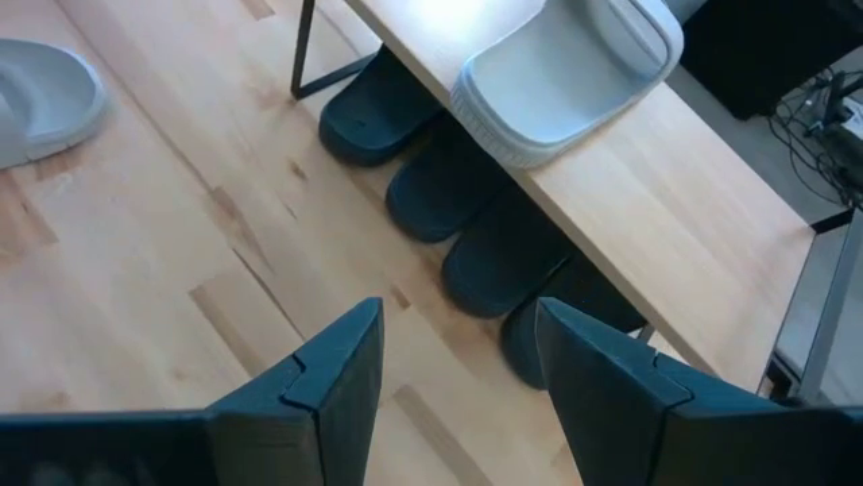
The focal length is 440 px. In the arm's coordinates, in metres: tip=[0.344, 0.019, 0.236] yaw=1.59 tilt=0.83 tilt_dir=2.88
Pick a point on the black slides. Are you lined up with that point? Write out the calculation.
Black slides: at (445, 176)
Going straight down, the gripper lands at: (347, 398)
Gap right in the image ≈ 0.072 m
Gap up in the image ≈ 0.194 m
Image right, in the arm's axes = (cos(yaw), sin(yaw)) = (cos(1.59), sin(1.59)) = (-0.019, 1.000)
Image up, in the arm's axes = (-sin(yaw), cos(yaw)) = (-1.000, -0.019)
Move = gap right × image right + gap up × image up = 0.072 × (-0.019, 1.000) + 0.194 × (-1.000, -0.019) = (-0.195, 0.068) m
New position = tip + move = (0.344, 0.019) + (-0.195, 0.068) = (0.149, 0.087) m
Length of the move = √((-0.195)² + 0.068²) = 0.207 m
Lined up (within 0.02 m)? 0.207 ≥ 0.02, so no
